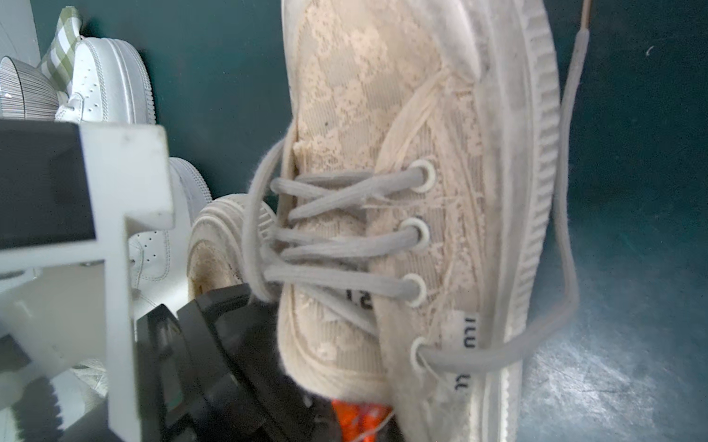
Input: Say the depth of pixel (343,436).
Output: 7.5cm
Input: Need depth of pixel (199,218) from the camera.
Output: 24.5cm
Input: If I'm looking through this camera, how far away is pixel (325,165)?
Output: 10.7cm
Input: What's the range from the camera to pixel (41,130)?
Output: 8.2cm
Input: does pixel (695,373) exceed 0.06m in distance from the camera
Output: yes
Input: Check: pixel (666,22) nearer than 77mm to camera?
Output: no
